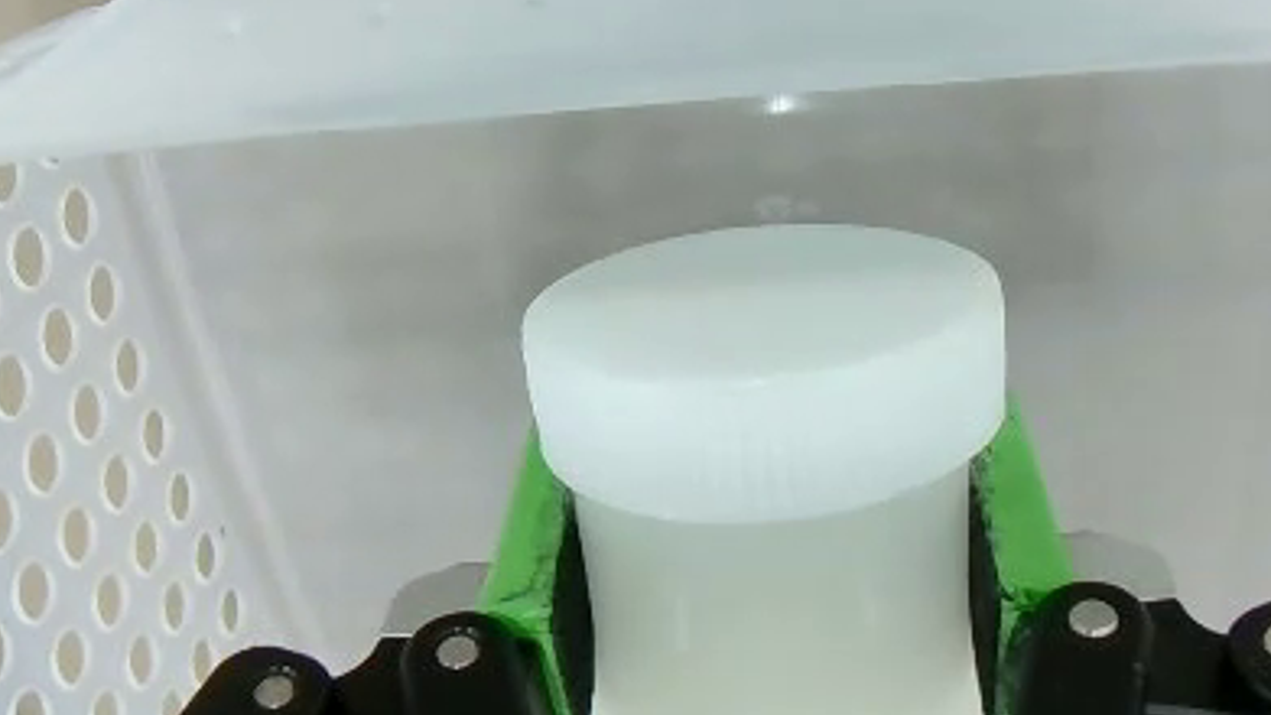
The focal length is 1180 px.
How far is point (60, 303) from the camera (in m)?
0.139
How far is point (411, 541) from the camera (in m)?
0.178
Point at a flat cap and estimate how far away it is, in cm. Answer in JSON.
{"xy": [762, 368], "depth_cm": 11.6}
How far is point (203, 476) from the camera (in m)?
0.169
